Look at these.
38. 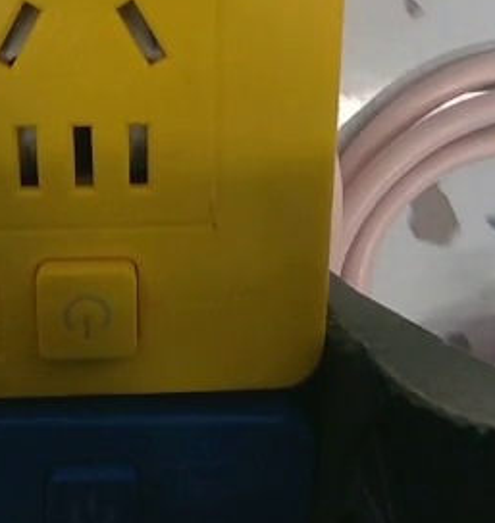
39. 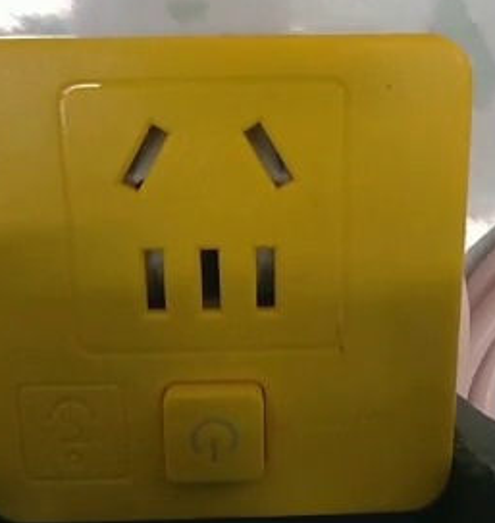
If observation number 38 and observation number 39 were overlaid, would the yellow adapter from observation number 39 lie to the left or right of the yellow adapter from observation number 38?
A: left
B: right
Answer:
B
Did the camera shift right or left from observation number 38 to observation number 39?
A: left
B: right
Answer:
A
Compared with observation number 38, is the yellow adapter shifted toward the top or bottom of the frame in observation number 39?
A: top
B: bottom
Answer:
B
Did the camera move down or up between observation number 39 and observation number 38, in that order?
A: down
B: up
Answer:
A
